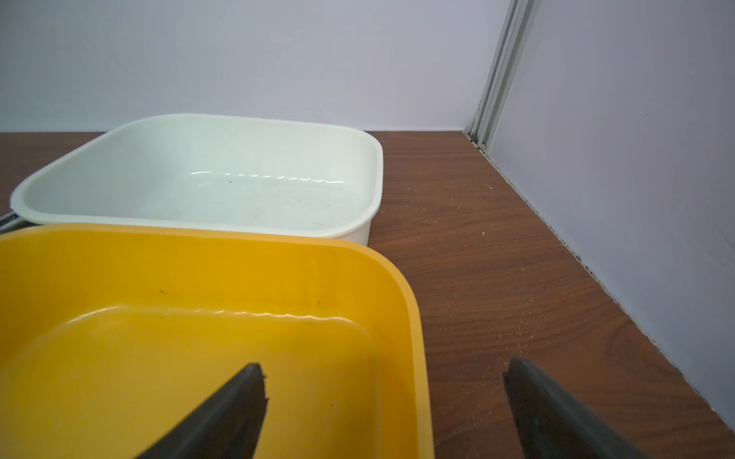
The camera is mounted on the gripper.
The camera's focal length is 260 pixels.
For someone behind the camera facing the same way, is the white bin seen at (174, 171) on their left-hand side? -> yes
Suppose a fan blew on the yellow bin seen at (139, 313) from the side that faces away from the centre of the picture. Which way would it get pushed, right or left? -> right
